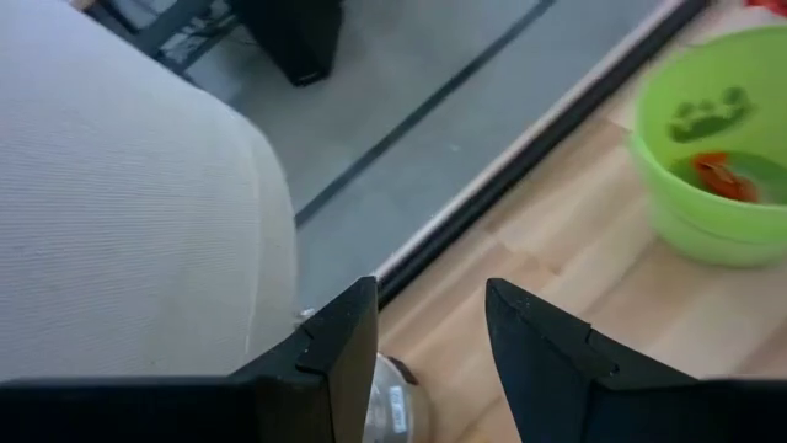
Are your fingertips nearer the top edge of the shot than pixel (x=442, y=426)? Yes.
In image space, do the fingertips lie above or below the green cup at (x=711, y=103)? Below.
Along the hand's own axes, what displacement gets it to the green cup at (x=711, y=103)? 0.240 m right, 0.039 m up, 0.233 m forward.
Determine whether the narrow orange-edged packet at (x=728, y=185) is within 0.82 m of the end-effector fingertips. Yes.
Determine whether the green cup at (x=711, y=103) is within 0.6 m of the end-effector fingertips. Yes.
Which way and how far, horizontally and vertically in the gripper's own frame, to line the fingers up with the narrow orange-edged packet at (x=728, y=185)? 0.254 m right, 0.022 m down.
